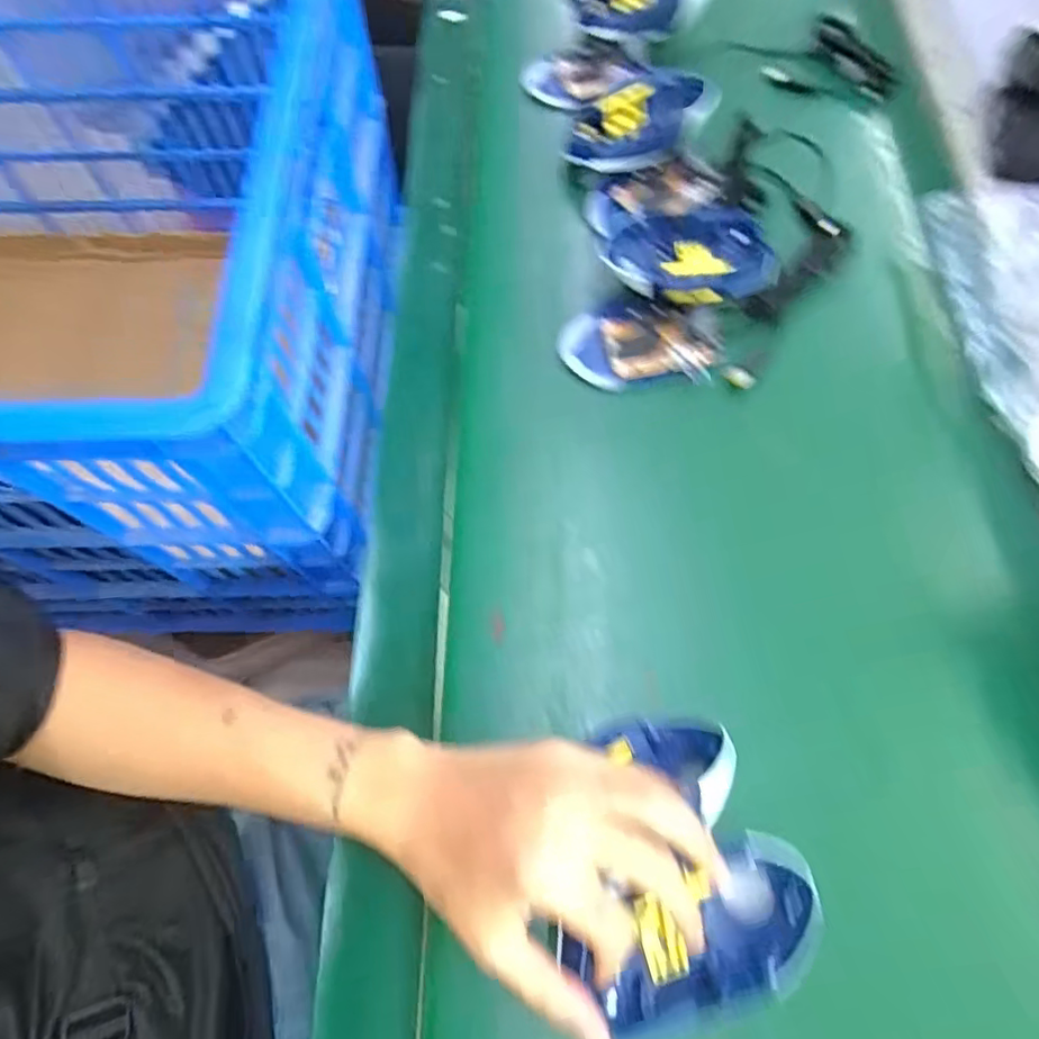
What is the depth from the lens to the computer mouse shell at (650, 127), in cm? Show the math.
Edge pixels: (570, 163), (706, 82)
Actual span parallel to the image plane ≈ 12.8 cm
Apparent span = sqrt((706 - 570)^2 + (163 - 82)^2) = 158 px
Focal length ≈ 640 px
Depth = focal length * actual span / apparent span = 640 * 12.8 / 158 = 51.8 cm
